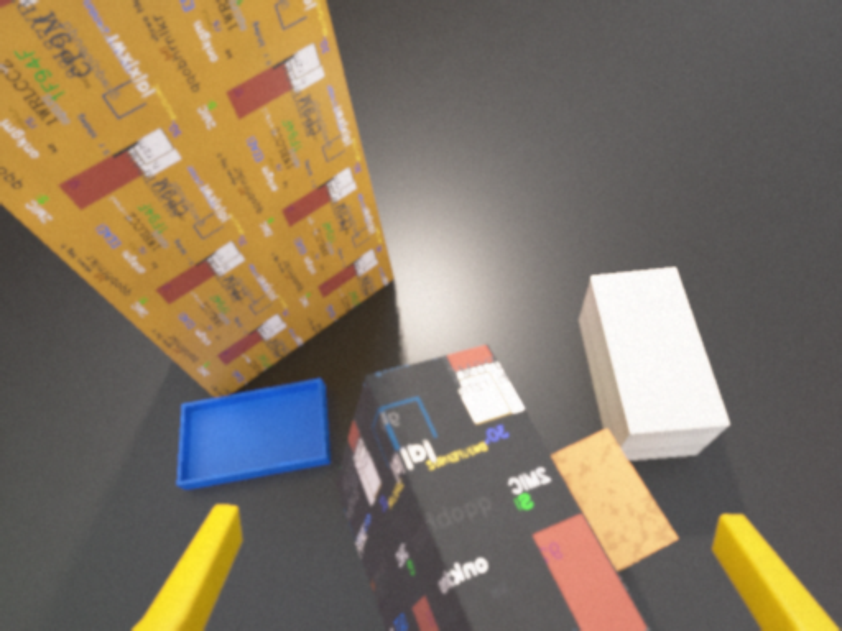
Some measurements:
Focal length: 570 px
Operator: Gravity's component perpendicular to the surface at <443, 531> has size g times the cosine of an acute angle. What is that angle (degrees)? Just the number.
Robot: 19
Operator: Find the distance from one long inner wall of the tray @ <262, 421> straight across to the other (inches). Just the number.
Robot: 1.6
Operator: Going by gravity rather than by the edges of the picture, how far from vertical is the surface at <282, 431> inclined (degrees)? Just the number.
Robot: 90
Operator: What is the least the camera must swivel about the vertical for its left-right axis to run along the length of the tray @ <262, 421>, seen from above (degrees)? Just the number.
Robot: 9
